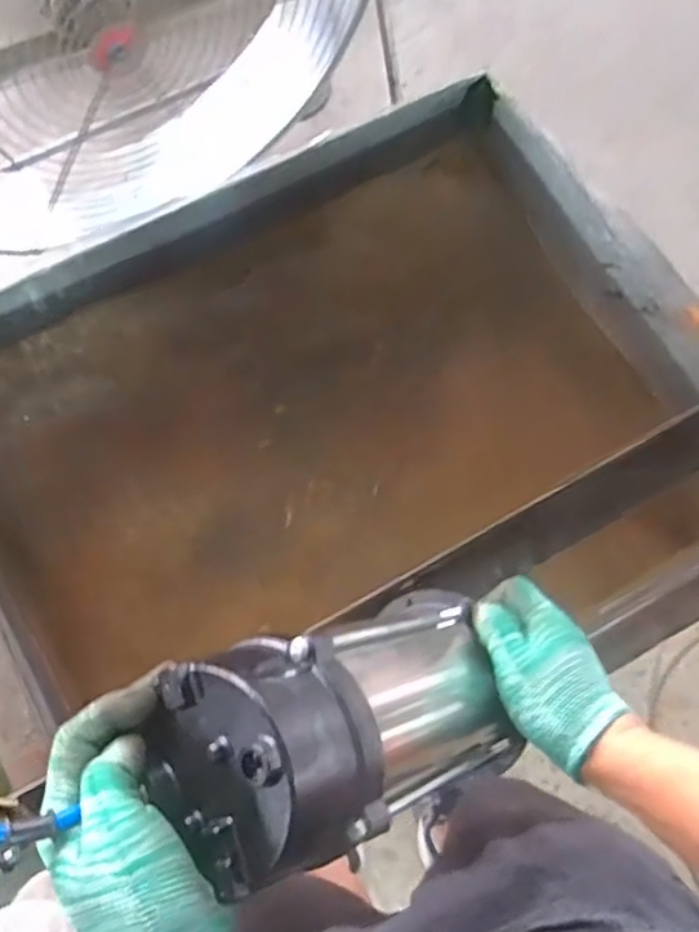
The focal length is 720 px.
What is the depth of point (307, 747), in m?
0.389
